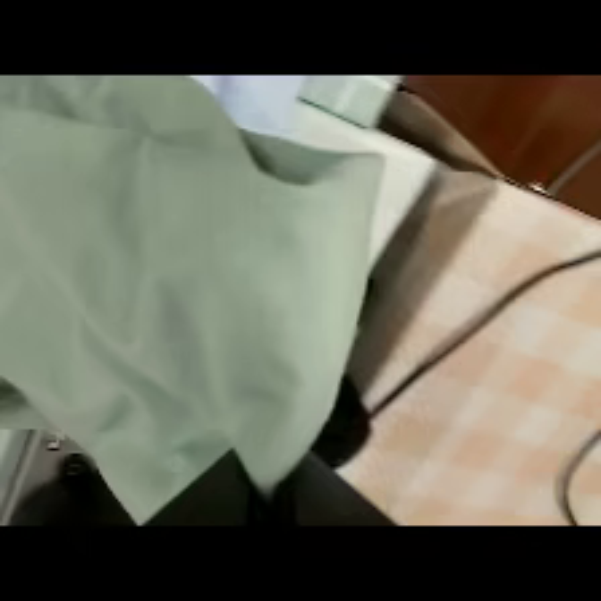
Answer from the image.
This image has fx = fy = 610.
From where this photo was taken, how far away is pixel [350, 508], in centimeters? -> 13.9 centimeters
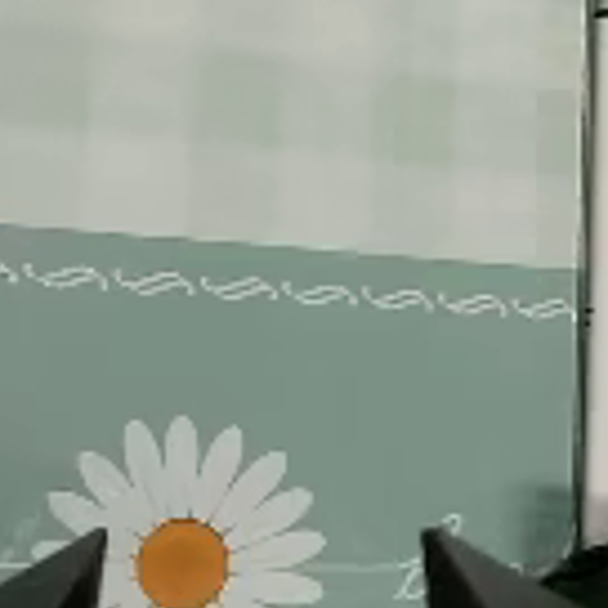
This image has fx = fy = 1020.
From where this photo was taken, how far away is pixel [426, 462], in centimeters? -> 45.0 centimeters
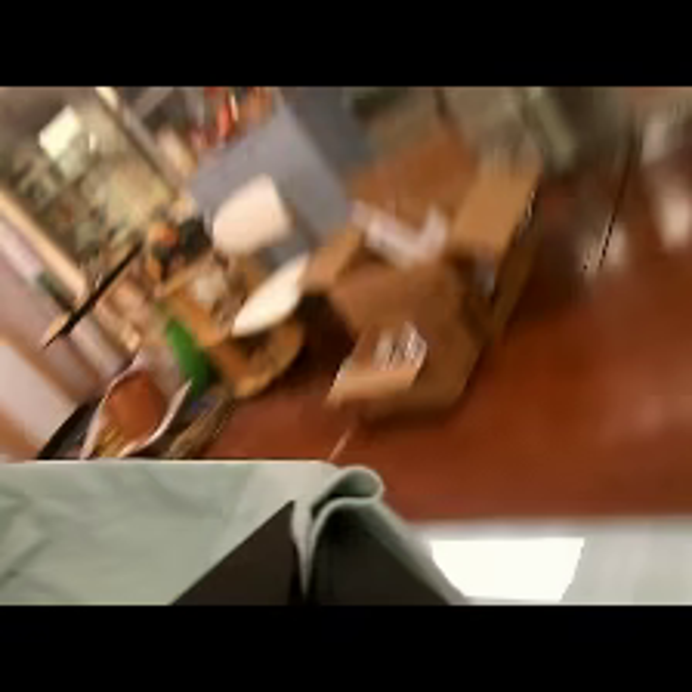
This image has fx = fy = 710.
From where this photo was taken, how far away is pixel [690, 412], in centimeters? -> 67.4 centimeters
